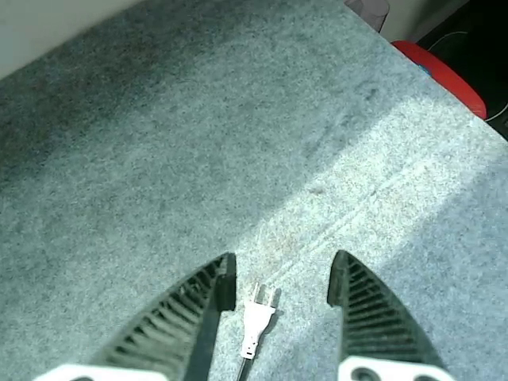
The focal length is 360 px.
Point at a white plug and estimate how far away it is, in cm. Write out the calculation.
Location: (258, 313)
Edges: (243, 316), (266, 327)
Apparent size = sqrt((266 - 243)**2 + (327 - 316)**2) = 25 px
Physical size ~ 1.8 cm
Distance = focal length * physical size / apparent size = 360 * 1.8 / 25 = 25.9 cm
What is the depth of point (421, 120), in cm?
32.8
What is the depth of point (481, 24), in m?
1.122
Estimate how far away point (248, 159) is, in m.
0.312
